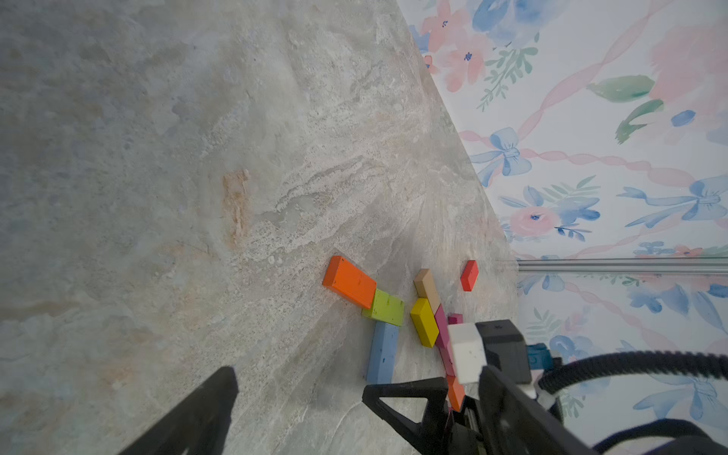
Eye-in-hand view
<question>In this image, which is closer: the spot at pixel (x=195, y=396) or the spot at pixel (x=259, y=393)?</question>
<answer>the spot at pixel (x=195, y=396)</answer>
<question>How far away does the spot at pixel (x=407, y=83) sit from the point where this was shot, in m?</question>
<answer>0.383 metres</answer>
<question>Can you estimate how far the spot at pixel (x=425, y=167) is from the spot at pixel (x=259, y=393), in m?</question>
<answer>0.352 metres</answer>
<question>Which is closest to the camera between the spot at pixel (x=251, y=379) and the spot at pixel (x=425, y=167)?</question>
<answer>the spot at pixel (x=251, y=379)</answer>
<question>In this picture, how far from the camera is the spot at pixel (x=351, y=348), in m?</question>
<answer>0.261 metres</answer>
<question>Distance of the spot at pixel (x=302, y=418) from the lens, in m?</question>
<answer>0.213 metres</answer>
